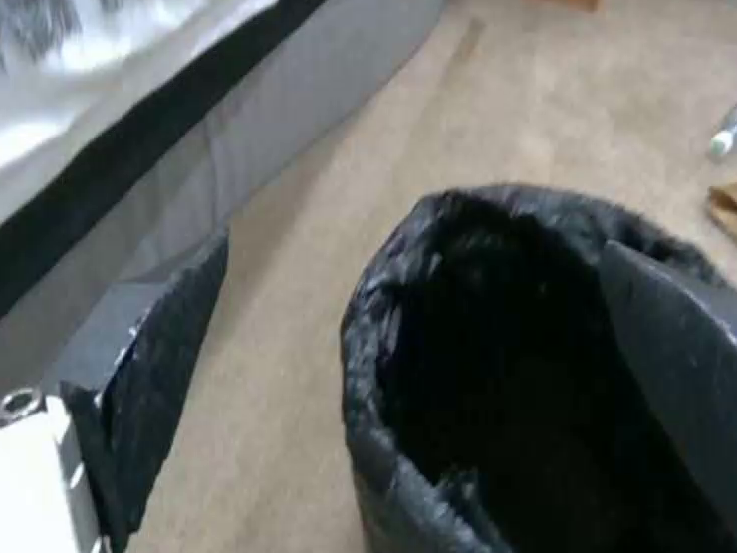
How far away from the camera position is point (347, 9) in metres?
0.866

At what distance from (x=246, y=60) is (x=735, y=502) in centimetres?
65.0

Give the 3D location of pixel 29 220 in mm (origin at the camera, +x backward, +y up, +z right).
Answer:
(-388, 33, -270)

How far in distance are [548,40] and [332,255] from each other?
2.686 ft

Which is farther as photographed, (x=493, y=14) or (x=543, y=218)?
(x=493, y=14)

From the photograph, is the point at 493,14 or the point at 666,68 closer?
the point at 666,68

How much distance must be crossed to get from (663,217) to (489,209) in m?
0.597

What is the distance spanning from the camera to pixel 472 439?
18.80 inches

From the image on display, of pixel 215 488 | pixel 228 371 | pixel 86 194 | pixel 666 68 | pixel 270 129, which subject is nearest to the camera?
pixel 86 194

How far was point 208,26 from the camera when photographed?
50.1cm

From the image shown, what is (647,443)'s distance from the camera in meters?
0.361

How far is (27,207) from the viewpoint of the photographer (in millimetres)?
382

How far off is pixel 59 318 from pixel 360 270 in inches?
14.97

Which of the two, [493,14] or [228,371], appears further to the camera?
[493,14]

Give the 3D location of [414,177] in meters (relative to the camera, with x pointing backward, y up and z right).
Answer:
(-0.861, 0.132, 0.083)

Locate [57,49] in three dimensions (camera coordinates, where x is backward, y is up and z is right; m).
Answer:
(-0.341, 0.120, -0.219)

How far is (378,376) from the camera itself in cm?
27.6

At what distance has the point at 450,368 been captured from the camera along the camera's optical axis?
0.421 metres

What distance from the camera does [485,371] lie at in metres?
0.435

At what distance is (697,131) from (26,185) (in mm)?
1124

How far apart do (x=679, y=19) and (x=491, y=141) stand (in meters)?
0.823

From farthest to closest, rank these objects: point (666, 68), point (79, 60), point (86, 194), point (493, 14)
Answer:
point (493, 14)
point (666, 68)
point (86, 194)
point (79, 60)

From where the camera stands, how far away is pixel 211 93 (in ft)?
1.939
